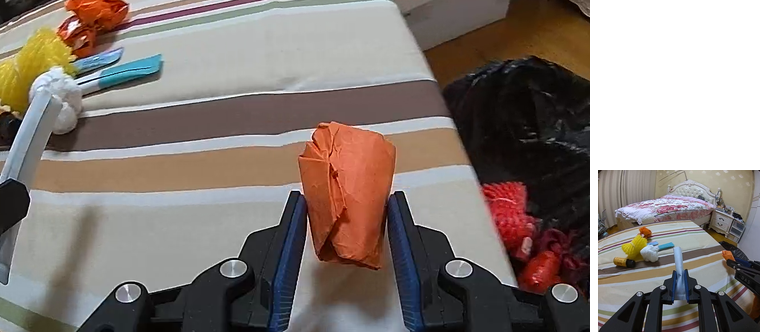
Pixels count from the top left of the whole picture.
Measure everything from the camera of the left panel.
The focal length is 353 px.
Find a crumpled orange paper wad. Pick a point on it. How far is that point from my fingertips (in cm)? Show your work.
Where the fingertips would meet: pixel (351, 213), depth ≈ 12.9 cm
Crumpled orange paper wad: pixel (347, 198), depth ≈ 11.3 cm
Ahead = object depth − fingertip depth = 11.3 − 12.9 = -1.6 cm
Right of the fingertips ≈ -0.1 cm
Down from the fingertips ≈ -0.9 cm
Total distance = √(ahead² + right² + down²) = √((-1.6)² + (-0.1)² + (-0.9)²) = 1.8 cm
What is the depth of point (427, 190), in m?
0.15
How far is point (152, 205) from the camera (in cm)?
15.2
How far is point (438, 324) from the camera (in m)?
0.06
